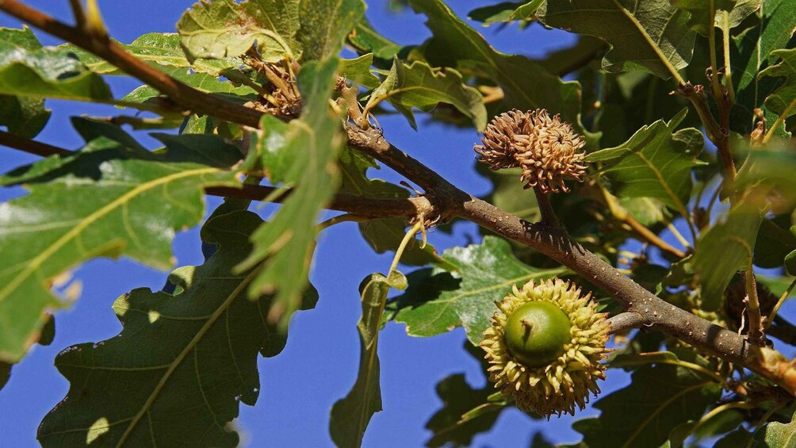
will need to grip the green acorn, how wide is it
3.7 cm
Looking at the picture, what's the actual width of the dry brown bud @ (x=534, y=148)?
3.4 cm
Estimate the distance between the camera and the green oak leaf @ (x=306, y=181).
29.8 cm
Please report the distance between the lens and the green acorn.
38.2 cm
